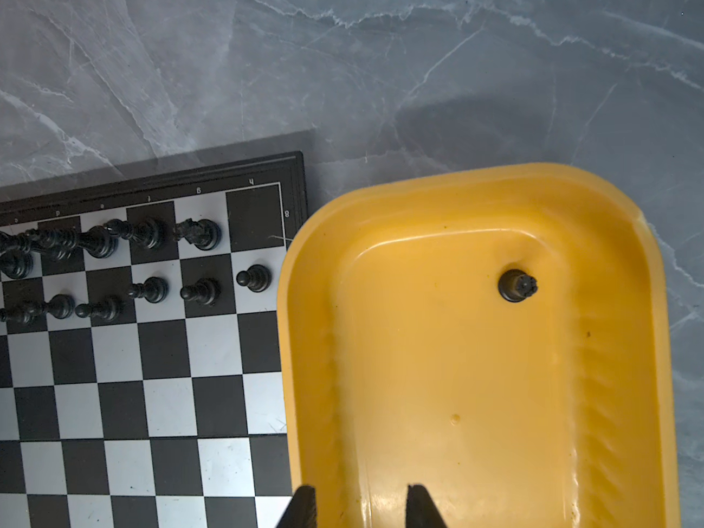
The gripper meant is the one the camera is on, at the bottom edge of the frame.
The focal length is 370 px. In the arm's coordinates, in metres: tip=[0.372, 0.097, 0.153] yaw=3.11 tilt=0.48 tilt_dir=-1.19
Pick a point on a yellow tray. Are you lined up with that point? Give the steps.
Yellow tray: at (471, 408)
Going straight down, the gripper lands at: (400, 375)
Gap right in the picture ≈ 0.043 m
Gap up in the picture ≈ -0.018 m
Picture right, in the arm's axes = (cos(yaw), sin(yaw)) = (cos(3.11), sin(3.11)) = (-1.000, 0.032)
Picture up, in the arm's axes = (-sin(yaw), cos(yaw)) = (-0.032, -1.000)
Move = gap right · picture right + gap up · picture up = 0.043 · (-1.000, 0.032) + (-0.018) · (-0.032, -1.000) = (-0.042, 0.019) m
Target = tip + move = (0.372, 0.097) + (-0.042, 0.019) = (0.330, 0.116) m
Distance to move = √((-0.042)² + 0.019²) = 0.046 m
Lined up (within 0.02 m)? 0.046 ≥ 0.02, so no
